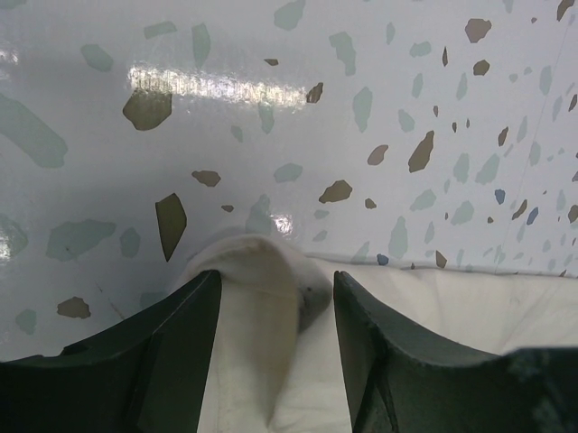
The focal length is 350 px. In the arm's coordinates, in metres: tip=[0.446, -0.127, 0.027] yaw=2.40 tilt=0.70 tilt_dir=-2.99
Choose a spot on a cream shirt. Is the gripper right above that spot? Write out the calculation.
Cream shirt: at (262, 271)
Spot straight below the gripper: (272, 274)
Offset right in the image ≈ -0.003 m
Offset up in the image ≈ 0.002 m
Image right, in the arm's axes = (cos(yaw), sin(yaw)) = (cos(2.40), sin(2.40)) = (-0.737, 0.675)
Image up, in the arm's axes = (-sin(yaw), cos(yaw)) = (-0.675, -0.737)
Move = offset right × image right + offset up × image up = -0.003 × (-0.737, 0.675) + 0.002 × (-0.675, -0.737) = (0.001, -0.003) m
New position = tip + move = (0.446, -0.127) + (0.001, -0.003) = (0.447, -0.130) m
Distance to move = √(0.001² + (-0.003)²) = 0.003 m
Lined up (within 0.02 m)? 0.003 < 0.02, so yes
